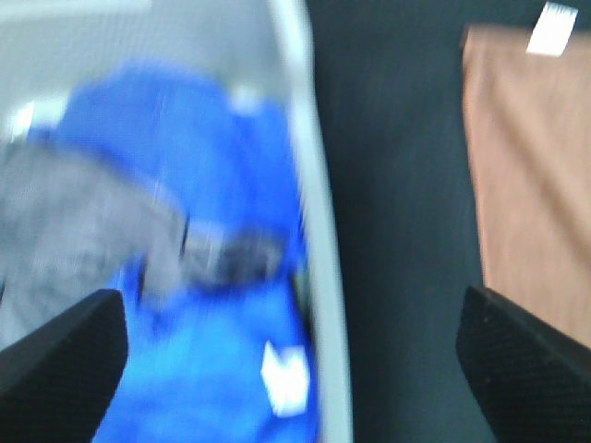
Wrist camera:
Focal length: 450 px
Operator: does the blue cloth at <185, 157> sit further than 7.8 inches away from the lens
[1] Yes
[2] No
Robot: [1] Yes
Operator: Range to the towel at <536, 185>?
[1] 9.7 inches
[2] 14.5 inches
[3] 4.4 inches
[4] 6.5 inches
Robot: [2] 14.5 inches
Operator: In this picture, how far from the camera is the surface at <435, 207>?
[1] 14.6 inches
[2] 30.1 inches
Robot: [1] 14.6 inches
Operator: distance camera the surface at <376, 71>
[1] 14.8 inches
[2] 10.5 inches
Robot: [1] 14.8 inches
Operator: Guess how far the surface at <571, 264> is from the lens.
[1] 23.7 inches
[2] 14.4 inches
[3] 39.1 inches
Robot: [2] 14.4 inches
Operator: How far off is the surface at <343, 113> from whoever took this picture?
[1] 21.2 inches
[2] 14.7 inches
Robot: [2] 14.7 inches
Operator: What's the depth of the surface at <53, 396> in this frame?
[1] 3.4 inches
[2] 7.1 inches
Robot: [1] 3.4 inches
